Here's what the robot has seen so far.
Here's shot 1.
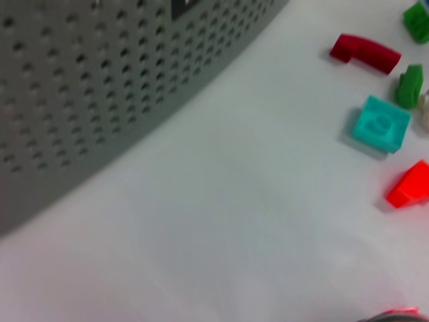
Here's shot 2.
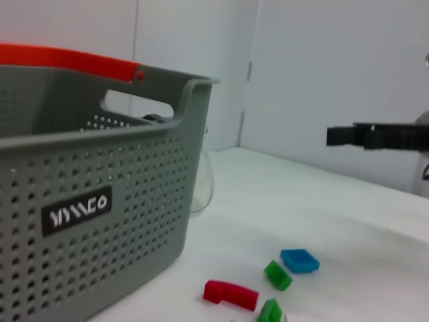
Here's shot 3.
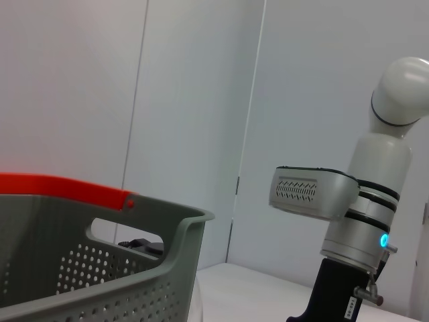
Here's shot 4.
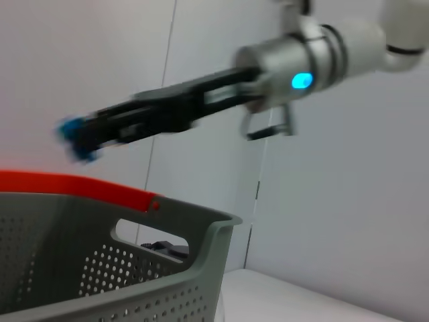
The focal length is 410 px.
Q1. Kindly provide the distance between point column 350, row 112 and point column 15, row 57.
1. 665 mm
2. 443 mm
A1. 1.

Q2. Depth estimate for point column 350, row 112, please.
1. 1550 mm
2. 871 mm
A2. 2.

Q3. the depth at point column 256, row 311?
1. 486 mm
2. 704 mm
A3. 2.

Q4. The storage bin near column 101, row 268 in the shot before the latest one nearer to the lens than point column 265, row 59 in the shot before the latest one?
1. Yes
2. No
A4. 1.

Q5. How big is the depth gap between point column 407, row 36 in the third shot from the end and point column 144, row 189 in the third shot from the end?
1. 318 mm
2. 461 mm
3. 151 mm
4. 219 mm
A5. 2.

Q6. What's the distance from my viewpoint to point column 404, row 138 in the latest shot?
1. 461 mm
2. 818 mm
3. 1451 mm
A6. 2.

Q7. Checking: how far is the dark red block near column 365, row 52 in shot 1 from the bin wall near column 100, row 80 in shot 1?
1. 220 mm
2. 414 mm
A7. 1.

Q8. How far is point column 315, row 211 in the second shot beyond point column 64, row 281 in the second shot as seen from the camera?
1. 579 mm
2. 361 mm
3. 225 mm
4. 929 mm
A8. 2.

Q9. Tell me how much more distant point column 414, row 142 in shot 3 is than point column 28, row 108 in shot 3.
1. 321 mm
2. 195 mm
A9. 1.

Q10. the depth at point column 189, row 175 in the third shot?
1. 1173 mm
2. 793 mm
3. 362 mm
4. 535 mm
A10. 2.

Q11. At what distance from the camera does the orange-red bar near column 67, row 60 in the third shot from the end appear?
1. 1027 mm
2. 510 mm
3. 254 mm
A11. 2.

